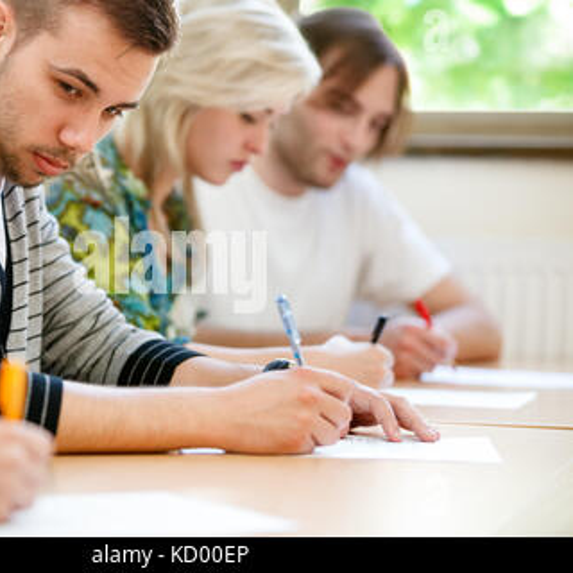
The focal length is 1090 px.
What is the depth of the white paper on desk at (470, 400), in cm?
167.1
